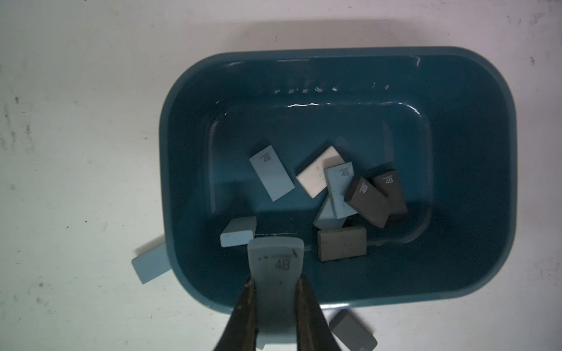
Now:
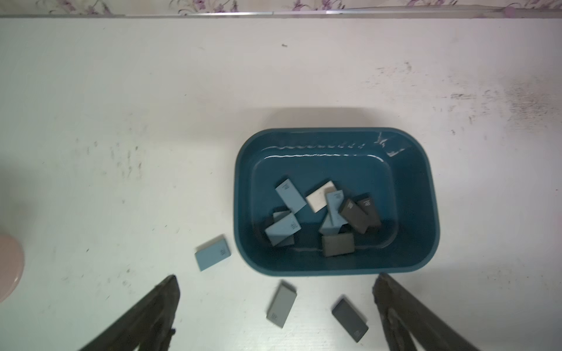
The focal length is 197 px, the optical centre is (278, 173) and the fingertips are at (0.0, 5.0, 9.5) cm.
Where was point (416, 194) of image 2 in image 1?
[472, 166]
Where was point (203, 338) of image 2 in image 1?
out of view
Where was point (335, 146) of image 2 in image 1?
[343, 88]
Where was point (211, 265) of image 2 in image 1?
[157, 276]
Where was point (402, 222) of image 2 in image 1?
[437, 204]
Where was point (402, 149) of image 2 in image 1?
[457, 88]
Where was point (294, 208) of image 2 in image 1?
[276, 193]
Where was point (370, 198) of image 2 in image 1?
[394, 172]
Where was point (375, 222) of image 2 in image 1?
[398, 208]
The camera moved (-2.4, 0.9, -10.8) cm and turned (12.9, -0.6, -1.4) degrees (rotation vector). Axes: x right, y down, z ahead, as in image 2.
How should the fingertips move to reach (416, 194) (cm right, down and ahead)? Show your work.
Same point in image 1: (472, 166)
Lens distortion: small
With the camera's turn undone = (472, 166) rotated by (-12.9, 0.6, 1.4) degrees = (480, 216)
Parallax in x = 480 − 416 = 64 px
Pixels from centre = 480 − 278 = 202 px
Depth = (focal length × move right − pixels from centre × move ahead) / parallax = (197 × (-2.4) − 202 × (-10.8)) / 64 = (-472.8 − (-2181.6)) / 64 = 1708.8 / 64 = 26.7 cm
Right of the camera = (x − centre x) × depth / focal length = (416 − 278) × 26.7 / 197 = 18.7 cm
Down from the camera = (y − centre y) × depth / focal length = (194 − 173) × 26.7 / 197 = 2.8 cm
From the fingertips = (right, down, depth) − fingertips = (18.7, 2.8, 26.7) − (0.0, 5.0, 9.5) = (18.7, -2.2, 17.2) cm
Between the fingers? no
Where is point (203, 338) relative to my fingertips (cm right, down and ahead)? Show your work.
Same point in image 1: out of view, so can't triangulate
Estimated depth ≈ 26.4 cm
Right of the camera ≈ -10.0 cm
Down from the camera ≈ 20.8 cm
From the fingertips = (right, down, depth) − fingertips = (-10.0, 20.8, 26.4) − (0.0, 5.0, 9.5) = (-10.0, 15.8, 16.9) cm
Between the fingers? no
